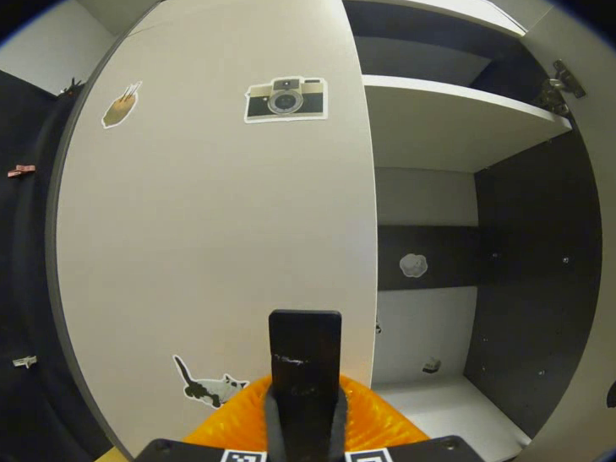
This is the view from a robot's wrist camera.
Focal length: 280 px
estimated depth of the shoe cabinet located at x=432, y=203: 0.43 meters
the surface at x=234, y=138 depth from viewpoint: 0.15 meters
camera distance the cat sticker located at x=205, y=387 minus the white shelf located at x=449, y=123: -0.10 meters
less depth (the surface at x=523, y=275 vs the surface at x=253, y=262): the surface at x=253, y=262
